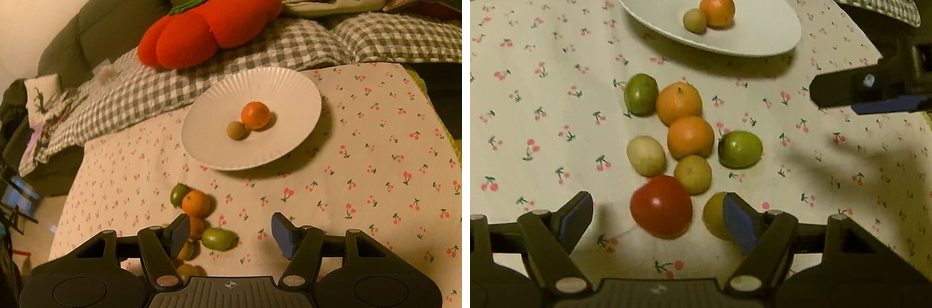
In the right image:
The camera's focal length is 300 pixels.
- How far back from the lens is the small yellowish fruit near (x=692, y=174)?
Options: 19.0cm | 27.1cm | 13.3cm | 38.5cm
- 19.0cm
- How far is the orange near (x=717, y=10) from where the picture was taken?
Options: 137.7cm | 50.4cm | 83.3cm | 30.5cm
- 30.5cm
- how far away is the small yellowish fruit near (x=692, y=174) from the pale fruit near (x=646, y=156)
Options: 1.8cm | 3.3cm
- 3.3cm
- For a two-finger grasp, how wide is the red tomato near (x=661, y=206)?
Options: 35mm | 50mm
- 35mm
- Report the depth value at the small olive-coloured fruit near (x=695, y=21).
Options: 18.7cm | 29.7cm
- 29.7cm
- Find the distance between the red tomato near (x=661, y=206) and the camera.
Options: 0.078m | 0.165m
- 0.165m
